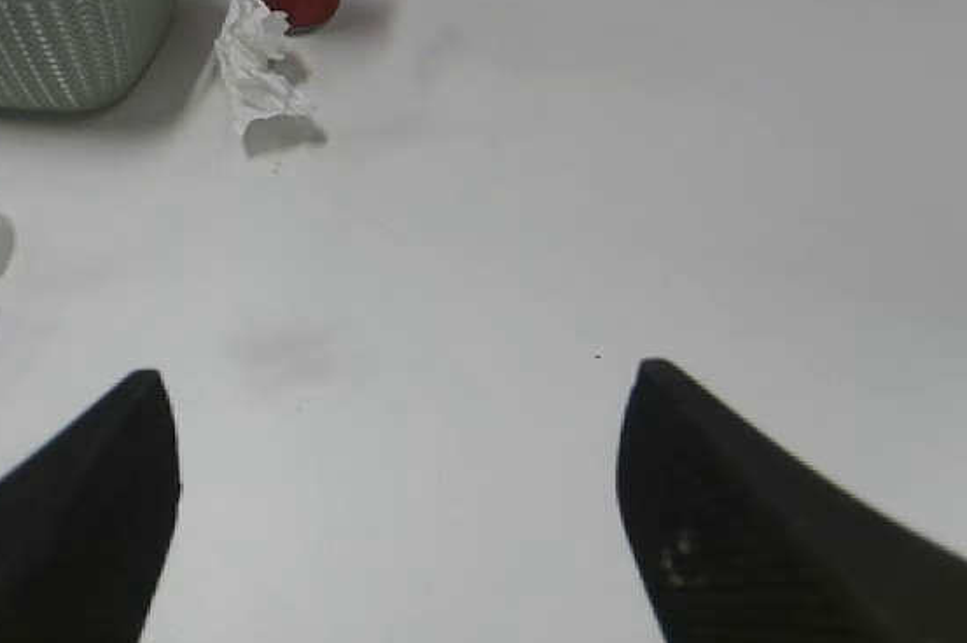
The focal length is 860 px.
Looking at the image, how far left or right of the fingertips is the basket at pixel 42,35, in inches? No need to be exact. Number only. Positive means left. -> 7
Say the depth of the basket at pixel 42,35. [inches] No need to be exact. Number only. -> 17
